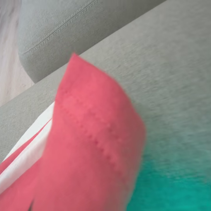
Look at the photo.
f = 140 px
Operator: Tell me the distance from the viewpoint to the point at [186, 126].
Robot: It's about 91 mm away.
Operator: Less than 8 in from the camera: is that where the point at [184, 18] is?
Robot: yep
